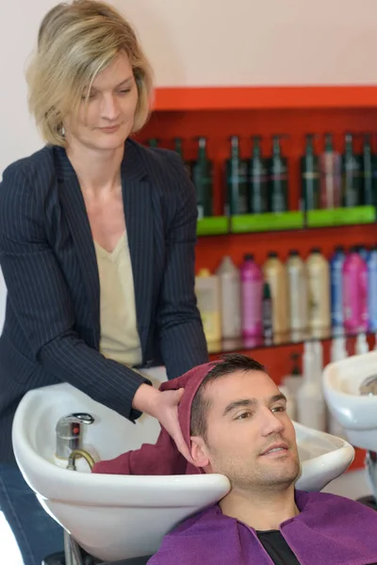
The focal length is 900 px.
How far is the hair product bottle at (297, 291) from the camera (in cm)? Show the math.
Opposite edges: (295, 250), (299, 331)
Real span: about 30.0 cm
Apparent span = sqrt((299 - 295)^2 + (331 - 250)^2) = 81 px
Depth = focal length * real span / apparent span = 900 * 30.0 / 81 = 333.3 cm
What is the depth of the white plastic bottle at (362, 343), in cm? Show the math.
Opposite edges: (361, 332), (361, 354)
Real span: about 8.1 cm
Apparent span = 354 - 332 = 22 px
Depth = focal length * real span / apparent span = 900 * 8.1 / 22 = 331.4 cm
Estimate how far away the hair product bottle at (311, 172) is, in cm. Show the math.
Opposite edges: (310, 134), (310, 210)
Real span: about 28.1 cm
Apparent span = 210 - 134 = 76 px
Depth = focal length * real span / apparent span = 900 * 28.1 / 76 = 332.8 cm
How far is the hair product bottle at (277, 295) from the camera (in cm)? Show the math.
Opposite edges: (271, 252), (284, 335)
Real span: about 30.7 cm
Apparent span = sqrt((284 - 271)^2 + (335 - 252)^2) = 84 px
Depth = focal length * real span / apparent span = 900 * 30.7 / 84 = 328.9 cm
